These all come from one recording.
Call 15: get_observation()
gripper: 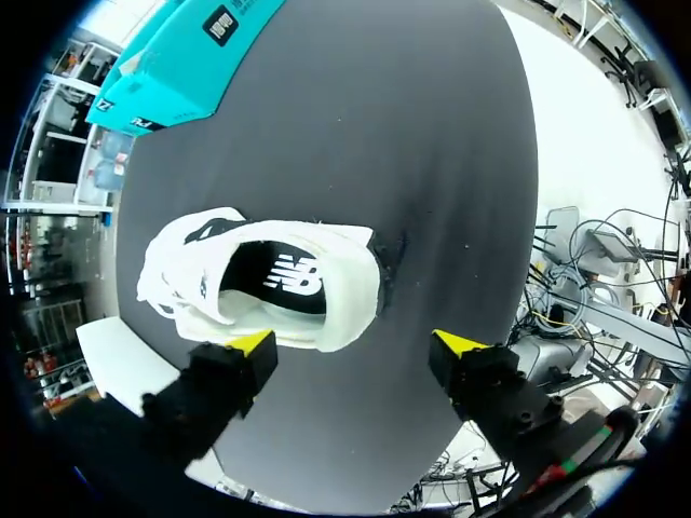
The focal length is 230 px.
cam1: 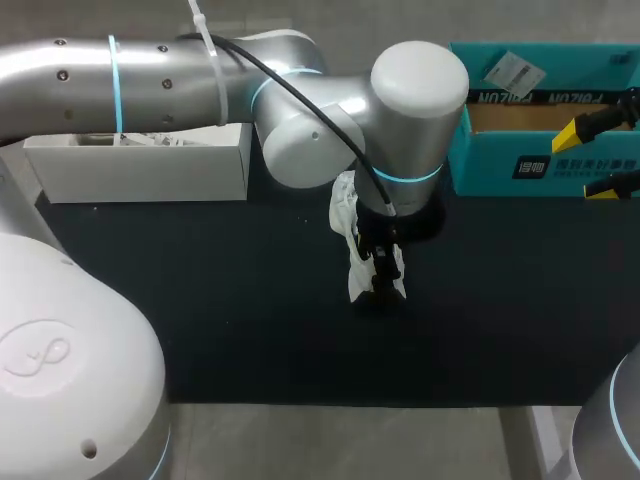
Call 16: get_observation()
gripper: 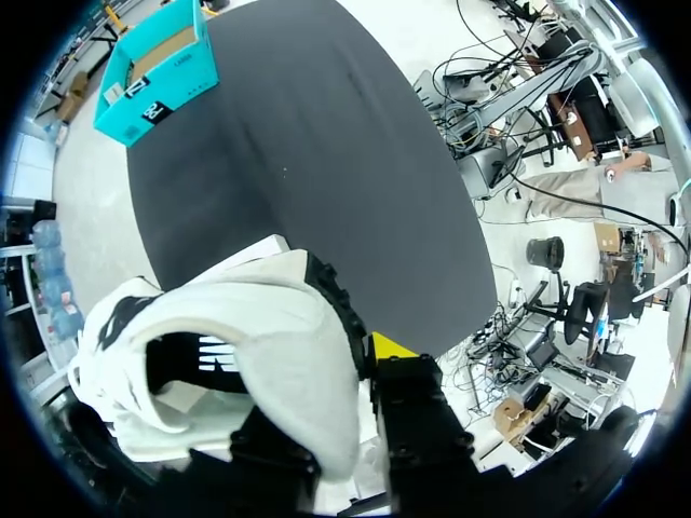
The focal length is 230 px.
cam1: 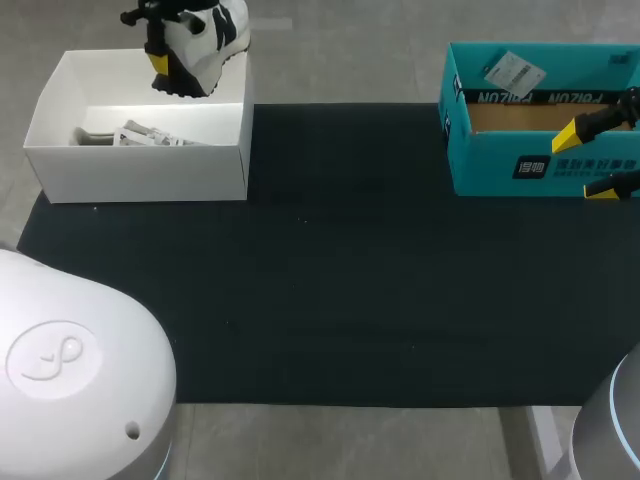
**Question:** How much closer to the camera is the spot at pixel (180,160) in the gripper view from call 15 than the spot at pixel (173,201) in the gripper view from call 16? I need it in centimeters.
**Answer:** 10.8

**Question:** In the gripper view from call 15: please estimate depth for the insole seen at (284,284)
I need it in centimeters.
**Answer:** 18.1

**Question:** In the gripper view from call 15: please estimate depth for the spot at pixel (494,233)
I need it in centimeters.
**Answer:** 18.9

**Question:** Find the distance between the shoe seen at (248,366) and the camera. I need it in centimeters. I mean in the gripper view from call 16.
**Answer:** 6.2

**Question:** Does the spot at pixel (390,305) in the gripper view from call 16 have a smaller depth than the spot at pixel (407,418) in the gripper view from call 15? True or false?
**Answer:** False.

